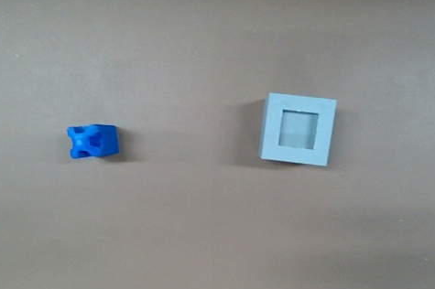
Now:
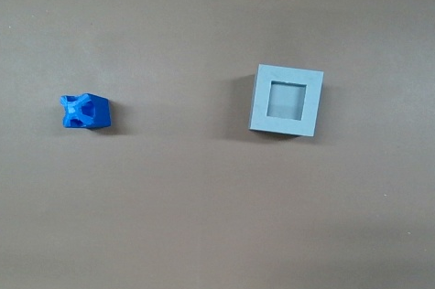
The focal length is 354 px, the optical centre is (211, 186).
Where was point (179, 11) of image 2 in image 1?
[187, 36]
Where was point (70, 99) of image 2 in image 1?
[77, 130]
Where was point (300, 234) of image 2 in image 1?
[313, 261]
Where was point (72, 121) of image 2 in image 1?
[80, 152]
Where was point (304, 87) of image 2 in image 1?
[316, 115]
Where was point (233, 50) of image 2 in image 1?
[243, 75]
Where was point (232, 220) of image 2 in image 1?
[243, 247]
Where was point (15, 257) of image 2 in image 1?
[24, 285]
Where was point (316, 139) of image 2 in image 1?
[329, 166]
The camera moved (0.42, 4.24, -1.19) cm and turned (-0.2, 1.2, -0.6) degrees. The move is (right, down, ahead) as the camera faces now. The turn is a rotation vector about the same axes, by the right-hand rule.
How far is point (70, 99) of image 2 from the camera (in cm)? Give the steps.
Same point in image 1: (77, 130)
Lens distortion: small
Without the rotation = (77, 130) rotated by (0.2, -1.2, 0.6) degrees = (69, 127)
Disparity in y = 127 - 99 = 28 px
Pixels from centre = 127 - 186 = -59 px
Depth = (focal length · move down - pixels from centre · move ahead) / disparity = (354 · 4.24 - (-59) · (-1.19)) / 28 = (1500.96 - 70.21) / 28 = 1430.75 / 28 = 51.1 cm
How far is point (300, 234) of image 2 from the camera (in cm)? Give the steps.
Same point in image 1: (313, 261)
Lens distortion: small
Without the rotation = (313, 261) rotated by (0.2, -1.2, 0.6) degrees = (304, 260)
Disparity in y = 260 - 234 = 26 px
Pixels from centre = 260 - 186 = 74 px
Depth = (focal length · move down - pixels from centre · move ahead) / disparity = (354 · 4.24 - 74 · (-1.19)) / 26 = (1500.96 - (-88.06)) / 26 = 1589.02 / 26 = 61.1 cm
